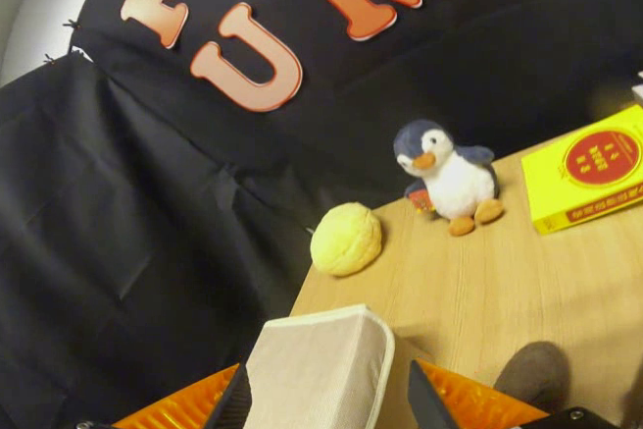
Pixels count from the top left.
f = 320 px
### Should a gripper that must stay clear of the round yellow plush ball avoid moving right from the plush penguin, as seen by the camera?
No

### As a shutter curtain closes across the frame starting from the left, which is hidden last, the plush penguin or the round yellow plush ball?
The plush penguin

